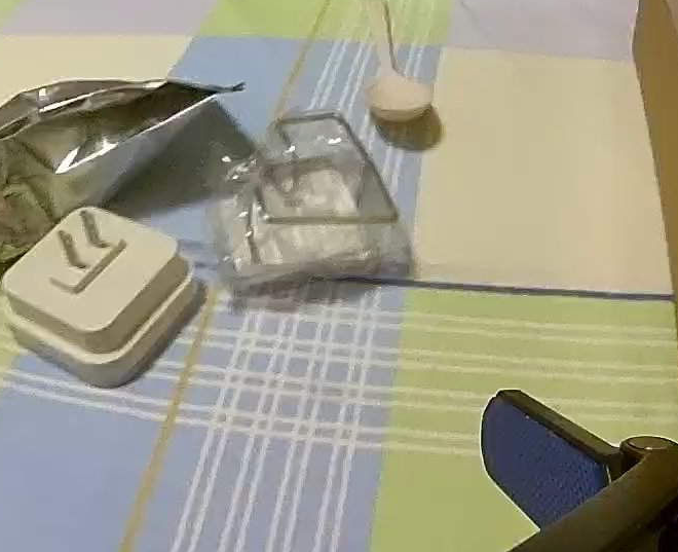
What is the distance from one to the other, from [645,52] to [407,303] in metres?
0.201

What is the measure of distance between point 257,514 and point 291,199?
0.122 meters

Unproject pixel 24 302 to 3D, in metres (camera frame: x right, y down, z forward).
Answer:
(-0.115, 0.011, 0.267)

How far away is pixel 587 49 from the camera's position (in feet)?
1.357

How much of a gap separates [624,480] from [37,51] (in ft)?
1.431

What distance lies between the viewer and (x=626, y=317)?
289 millimetres

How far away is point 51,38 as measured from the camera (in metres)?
0.437

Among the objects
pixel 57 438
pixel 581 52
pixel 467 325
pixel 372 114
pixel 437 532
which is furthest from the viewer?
pixel 581 52

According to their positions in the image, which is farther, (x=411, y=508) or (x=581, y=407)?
(x=581, y=407)

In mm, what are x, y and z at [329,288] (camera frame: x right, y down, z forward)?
(-4, 5, 304)

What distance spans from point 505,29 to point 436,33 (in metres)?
0.043

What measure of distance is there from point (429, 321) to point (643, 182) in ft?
0.433

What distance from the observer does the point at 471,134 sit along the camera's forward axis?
0.365 m

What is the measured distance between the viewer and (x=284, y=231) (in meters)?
0.294

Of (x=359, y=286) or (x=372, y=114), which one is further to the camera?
(x=372, y=114)

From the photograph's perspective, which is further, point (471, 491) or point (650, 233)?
point (650, 233)

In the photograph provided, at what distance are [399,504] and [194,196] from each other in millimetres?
169

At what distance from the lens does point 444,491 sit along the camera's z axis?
0.244 metres

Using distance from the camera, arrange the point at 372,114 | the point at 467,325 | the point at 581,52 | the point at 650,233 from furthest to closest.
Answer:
the point at 581,52 → the point at 372,114 → the point at 650,233 → the point at 467,325

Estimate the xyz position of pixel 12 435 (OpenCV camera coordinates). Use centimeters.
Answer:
(-11.6, 6.0, 25.6)

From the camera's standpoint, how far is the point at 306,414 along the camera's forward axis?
26.5 centimetres

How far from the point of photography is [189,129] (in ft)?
1.198

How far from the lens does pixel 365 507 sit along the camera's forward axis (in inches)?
9.46
